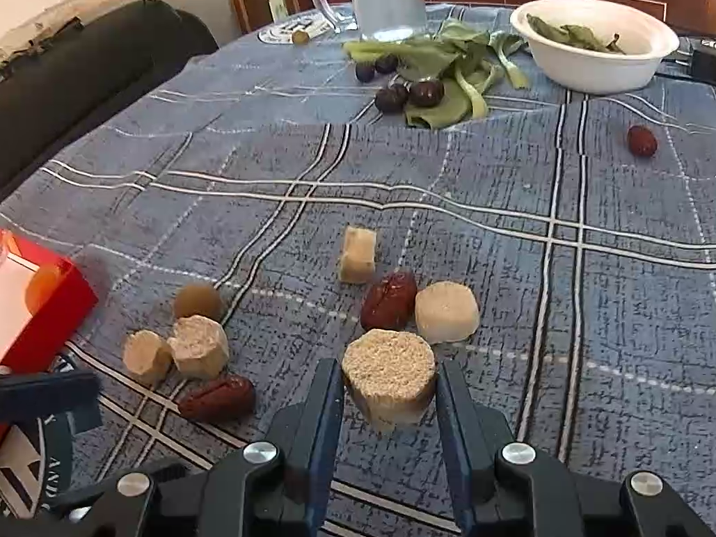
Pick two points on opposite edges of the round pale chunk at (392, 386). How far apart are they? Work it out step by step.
Physical size ≈ 2.9 cm
Edges: (382, 329), (400, 426)
Size in pixels = √((400 - 382)² + (426 - 329)²) = 99 px
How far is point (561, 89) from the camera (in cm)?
31.6
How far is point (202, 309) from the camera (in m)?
0.18
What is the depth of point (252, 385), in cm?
15.5
